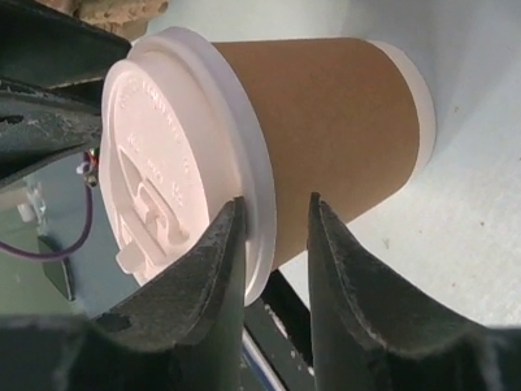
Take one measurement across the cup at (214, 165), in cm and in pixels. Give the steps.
Real size ≈ 11.2 cm
Endpoints: (100, 159), (412, 176)
Apparent size = sqrt((412 - 100)^2 + (176 - 159)^2) = 312 px
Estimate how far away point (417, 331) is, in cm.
6.7
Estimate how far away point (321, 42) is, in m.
0.197
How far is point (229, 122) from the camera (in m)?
0.148
